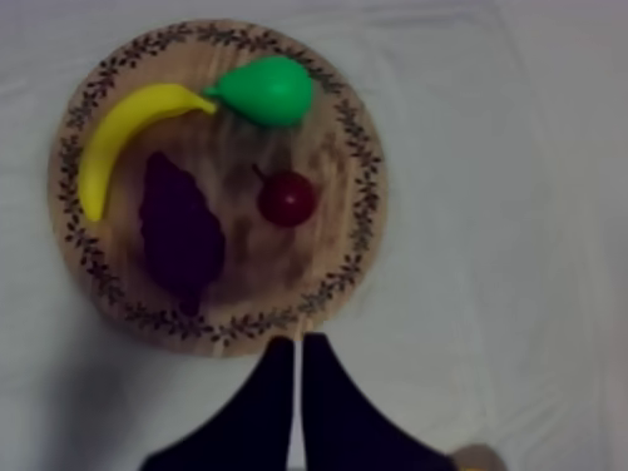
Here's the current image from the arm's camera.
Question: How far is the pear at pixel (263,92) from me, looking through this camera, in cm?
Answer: 38.3cm.

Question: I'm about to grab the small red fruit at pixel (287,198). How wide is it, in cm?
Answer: 4.8cm.

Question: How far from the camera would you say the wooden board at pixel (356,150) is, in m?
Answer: 0.450m.

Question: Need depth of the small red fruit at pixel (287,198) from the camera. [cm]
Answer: 39.4cm.

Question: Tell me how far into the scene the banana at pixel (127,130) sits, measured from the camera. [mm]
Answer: 373mm.

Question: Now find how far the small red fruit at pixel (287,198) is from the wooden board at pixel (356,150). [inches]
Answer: 3.8in.

